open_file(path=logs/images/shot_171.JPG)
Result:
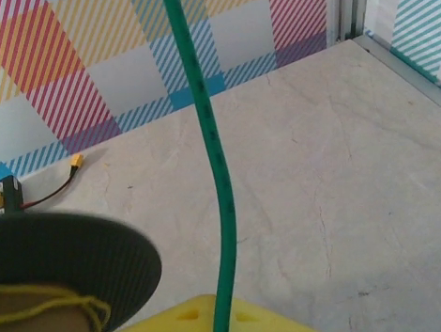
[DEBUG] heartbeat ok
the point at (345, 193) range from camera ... 0.360 metres.
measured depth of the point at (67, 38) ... 0.447 metres.
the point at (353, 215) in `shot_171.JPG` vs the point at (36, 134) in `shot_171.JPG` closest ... The point at (353, 215) in `shot_171.JPG`.
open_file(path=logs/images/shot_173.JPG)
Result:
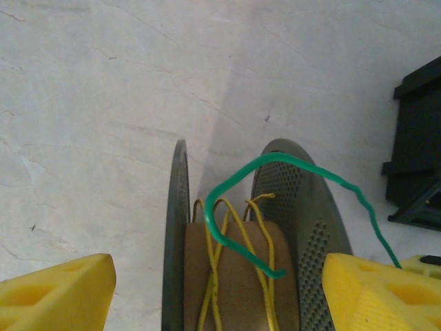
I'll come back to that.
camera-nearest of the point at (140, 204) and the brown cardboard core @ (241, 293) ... The brown cardboard core @ (241, 293).
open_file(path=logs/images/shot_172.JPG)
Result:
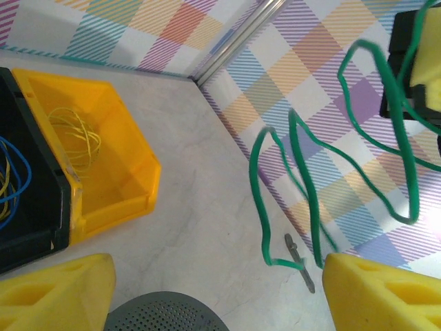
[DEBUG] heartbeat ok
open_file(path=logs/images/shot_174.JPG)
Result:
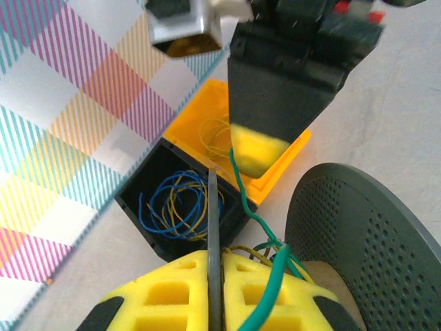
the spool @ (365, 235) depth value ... 0.111 metres.
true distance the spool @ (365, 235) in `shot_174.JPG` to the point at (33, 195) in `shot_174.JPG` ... 0.518 metres.
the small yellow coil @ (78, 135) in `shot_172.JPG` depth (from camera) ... 0.332 metres.
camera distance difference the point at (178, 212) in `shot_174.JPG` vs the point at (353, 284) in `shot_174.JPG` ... 0.312 metres.
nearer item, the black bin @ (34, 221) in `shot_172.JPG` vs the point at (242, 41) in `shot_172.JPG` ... The black bin @ (34, 221) in `shot_172.JPG`.
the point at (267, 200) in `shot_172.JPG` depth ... 0.691 metres.
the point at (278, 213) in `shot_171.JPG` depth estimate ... 0.362 metres.
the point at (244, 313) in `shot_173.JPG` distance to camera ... 0.143 metres.
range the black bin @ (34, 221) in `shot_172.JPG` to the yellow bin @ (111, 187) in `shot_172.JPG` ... 0.113 metres.
